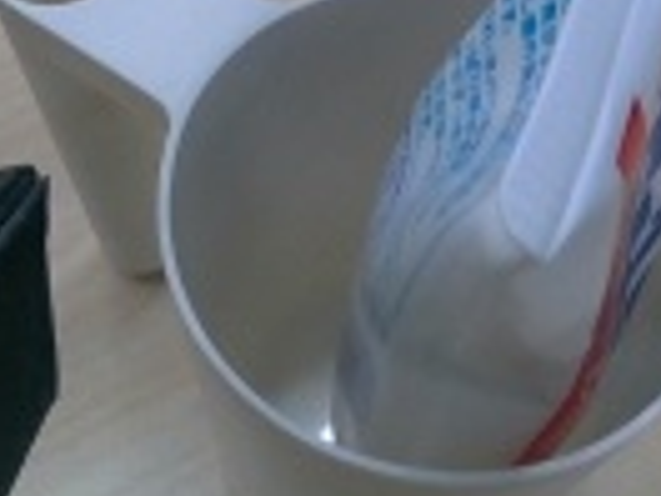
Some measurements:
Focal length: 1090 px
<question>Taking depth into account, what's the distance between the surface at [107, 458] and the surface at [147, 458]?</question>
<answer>~0.3 inches.</answer>
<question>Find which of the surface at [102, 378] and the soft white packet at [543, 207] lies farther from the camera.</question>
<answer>The surface at [102, 378].</answer>
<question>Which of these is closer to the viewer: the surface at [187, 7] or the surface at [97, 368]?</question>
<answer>The surface at [187, 7].</answer>
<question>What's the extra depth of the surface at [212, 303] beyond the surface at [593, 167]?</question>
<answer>~3.6 inches.</answer>
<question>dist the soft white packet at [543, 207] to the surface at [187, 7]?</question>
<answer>~3.1 inches.</answer>
